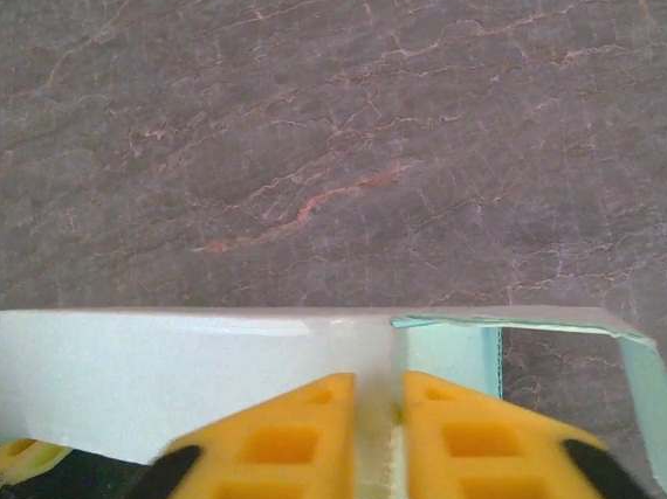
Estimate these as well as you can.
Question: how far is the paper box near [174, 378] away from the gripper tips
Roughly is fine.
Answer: I estimate 6 centimeters.

